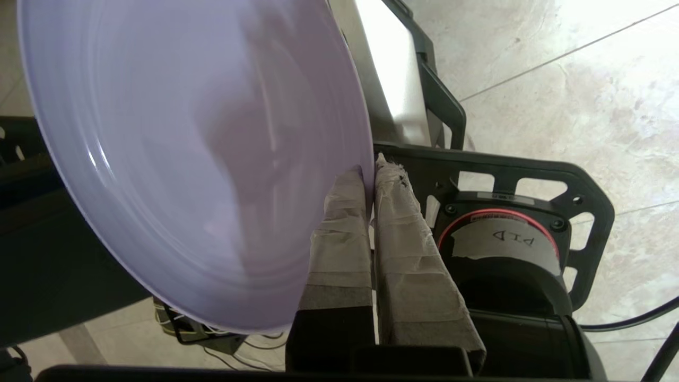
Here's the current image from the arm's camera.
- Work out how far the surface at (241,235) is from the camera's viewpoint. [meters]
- Around 0.212 m
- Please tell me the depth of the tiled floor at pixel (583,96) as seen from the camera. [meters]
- Around 0.595 m
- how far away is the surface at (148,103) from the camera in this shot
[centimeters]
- Around 19.6 cm
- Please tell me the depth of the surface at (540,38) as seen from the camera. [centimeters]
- Around 57.9 cm
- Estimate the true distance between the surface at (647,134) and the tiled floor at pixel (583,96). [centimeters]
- Around 12.7 cm
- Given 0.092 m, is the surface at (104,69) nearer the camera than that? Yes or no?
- No
